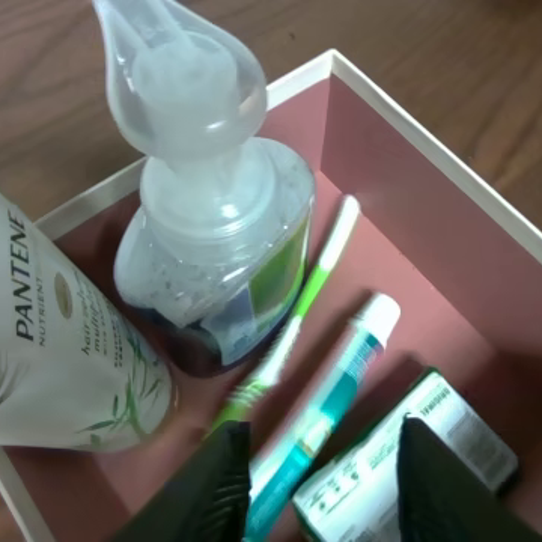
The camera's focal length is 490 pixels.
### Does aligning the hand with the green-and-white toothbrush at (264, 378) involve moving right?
no

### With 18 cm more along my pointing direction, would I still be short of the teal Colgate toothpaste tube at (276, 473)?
no

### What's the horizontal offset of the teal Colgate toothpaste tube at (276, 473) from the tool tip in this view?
0.014 m left to line up with the teal Colgate toothpaste tube at (276, 473).

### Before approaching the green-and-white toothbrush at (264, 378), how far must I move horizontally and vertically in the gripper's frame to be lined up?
The in-plane displacement from the gripper axis to the green-and-white toothbrush at (264, 378) amounts to 0.022 m left and 0.076 m down.

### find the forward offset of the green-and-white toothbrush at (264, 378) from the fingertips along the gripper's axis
About 0.116 m along the axis.

